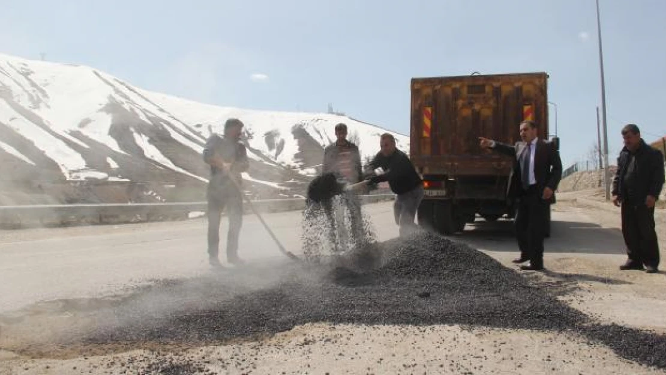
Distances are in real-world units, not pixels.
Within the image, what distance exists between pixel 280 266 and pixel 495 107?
5.68 meters

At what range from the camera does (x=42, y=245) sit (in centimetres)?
901

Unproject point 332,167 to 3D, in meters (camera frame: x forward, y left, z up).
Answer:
(7.09, 0.00, 0.27)

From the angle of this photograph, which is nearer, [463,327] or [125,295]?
[463,327]

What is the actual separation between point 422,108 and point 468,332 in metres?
7.17

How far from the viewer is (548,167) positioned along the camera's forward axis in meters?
6.45

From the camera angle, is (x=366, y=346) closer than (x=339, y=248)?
Yes

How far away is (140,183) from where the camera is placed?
2314 cm

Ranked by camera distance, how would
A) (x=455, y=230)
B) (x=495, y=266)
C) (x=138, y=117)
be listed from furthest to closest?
(x=138, y=117), (x=455, y=230), (x=495, y=266)

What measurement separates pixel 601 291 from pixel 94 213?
11.6 m

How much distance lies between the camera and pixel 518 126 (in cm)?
981

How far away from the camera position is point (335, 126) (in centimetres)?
700

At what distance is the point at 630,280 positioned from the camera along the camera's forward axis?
5707mm

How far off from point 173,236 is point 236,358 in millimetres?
7772

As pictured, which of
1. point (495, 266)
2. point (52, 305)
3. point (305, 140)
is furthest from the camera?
point (305, 140)

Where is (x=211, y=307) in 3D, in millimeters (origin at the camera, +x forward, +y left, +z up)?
(4281, 958, -946)

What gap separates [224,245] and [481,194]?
4559 mm

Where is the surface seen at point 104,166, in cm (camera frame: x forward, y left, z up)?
(2867, 1206, 111)

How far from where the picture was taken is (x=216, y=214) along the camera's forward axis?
689 cm

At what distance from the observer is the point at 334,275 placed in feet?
18.1

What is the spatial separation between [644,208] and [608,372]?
415 centimetres

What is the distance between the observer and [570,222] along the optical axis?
1372 centimetres
